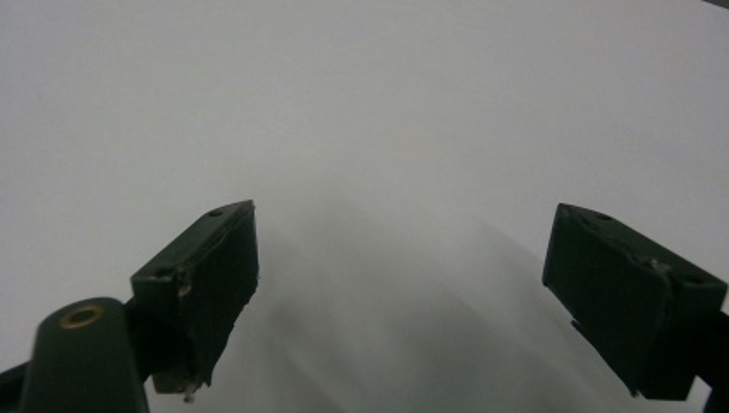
Q: I want to know how far the spot at pixel (x=270, y=346) is from the camera. (Unit: centimetres)
A: 12.1
Q: When you look at this photo, can you tell me which of the two, the spot at pixel (x=344, y=255) or the spot at pixel (x=592, y=129), is positioned farther away from the camera that took it?
A: spot at pixel (x=592, y=129)
Q: Camera-to-spot at pixel (x=217, y=181) range? (Unit: centimetres)
A: 15.4
Q: distance from the spot at pixel (x=344, y=255) to the spot at pixel (x=217, y=181)? (Unit: centimetres)
A: 6.1
Q: Can you tell how far the spot at pixel (x=377, y=231) is from the camera? (Unit: centimetres)
A: 14.9
Q: Tell me which of the spot at pixel (x=330, y=191) and the spot at pixel (x=559, y=71) sits nearer to the lens.
A: spot at pixel (x=330, y=191)
